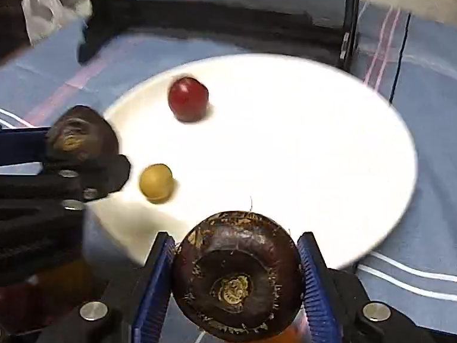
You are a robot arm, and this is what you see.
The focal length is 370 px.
What does the red tomato at (186,94) measure across? Approx. 3.8 centimetres.
How far off is the white plastic bag at (44,13) from the white plate at (295,143)? Approx. 114.4 centimetres.
how far away is the white plate at (295,143) from the camera in this shot Approx. 31.6 centimetres.
